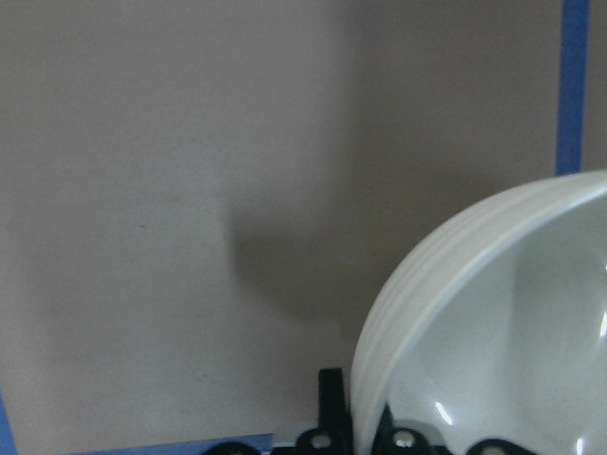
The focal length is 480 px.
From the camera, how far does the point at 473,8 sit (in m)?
0.169

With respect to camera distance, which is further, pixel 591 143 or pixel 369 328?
pixel 591 143

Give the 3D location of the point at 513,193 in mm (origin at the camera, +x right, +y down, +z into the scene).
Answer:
(71, -12, 162)

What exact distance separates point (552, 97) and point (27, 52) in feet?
0.619

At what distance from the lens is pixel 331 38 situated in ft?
0.559

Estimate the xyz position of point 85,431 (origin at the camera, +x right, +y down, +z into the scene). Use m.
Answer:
(-0.091, 0.086, 0.204)

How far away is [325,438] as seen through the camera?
11.3 cm

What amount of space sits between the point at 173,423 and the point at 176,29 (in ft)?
0.512

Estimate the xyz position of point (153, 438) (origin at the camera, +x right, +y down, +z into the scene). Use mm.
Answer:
(-64, 90, 206)

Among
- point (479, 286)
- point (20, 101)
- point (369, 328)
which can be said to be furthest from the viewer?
point (479, 286)

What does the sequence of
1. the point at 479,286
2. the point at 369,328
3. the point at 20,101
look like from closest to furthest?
the point at 369,328, the point at 20,101, the point at 479,286

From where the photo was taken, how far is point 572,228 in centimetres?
19.0

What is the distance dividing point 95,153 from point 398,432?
5.49 inches

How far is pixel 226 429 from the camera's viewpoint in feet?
0.676

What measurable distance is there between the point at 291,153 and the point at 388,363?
8.8cm

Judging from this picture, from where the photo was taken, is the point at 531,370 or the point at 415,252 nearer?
the point at 415,252

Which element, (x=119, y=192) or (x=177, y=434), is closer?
(x=119, y=192)

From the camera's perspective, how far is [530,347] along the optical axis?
0.209 m

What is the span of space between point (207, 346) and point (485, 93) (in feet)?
0.477

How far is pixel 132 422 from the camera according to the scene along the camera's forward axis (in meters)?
0.204

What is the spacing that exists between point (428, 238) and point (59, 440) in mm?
174

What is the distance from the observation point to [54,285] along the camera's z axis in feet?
0.620

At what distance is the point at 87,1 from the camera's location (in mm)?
165
